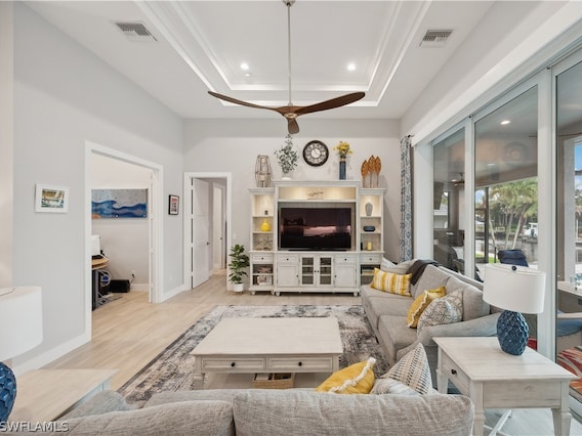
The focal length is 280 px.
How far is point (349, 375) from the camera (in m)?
1.179
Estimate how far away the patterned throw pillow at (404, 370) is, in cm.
119.6
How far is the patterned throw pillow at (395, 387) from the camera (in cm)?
105.6
